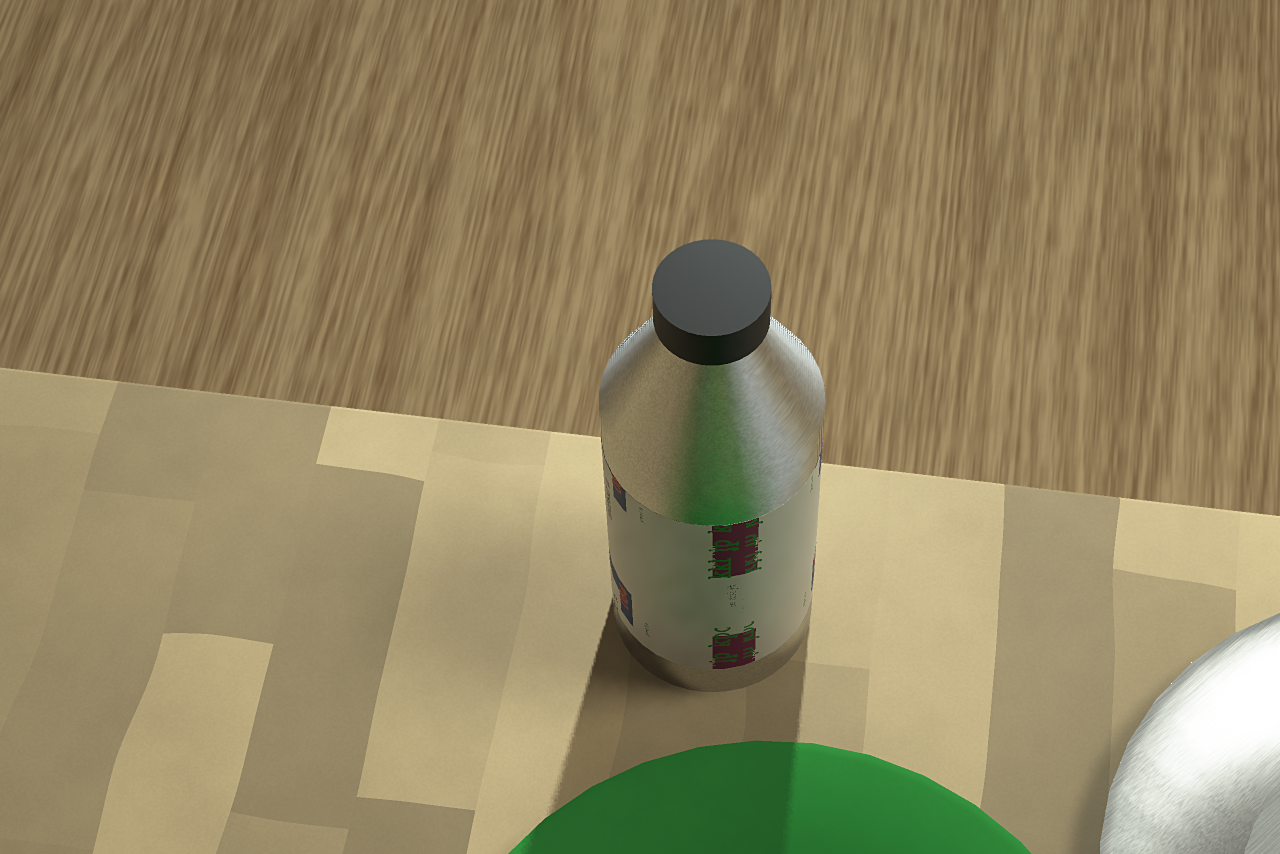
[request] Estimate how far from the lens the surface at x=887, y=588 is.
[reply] Roughly 75.9 centimetres.
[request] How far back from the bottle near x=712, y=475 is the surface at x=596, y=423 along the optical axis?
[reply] Roughly 116.7 centimetres.
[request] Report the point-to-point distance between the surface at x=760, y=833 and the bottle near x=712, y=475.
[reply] Roughly 12.1 centimetres.
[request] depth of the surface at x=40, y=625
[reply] Roughly 75.9 centimetres.
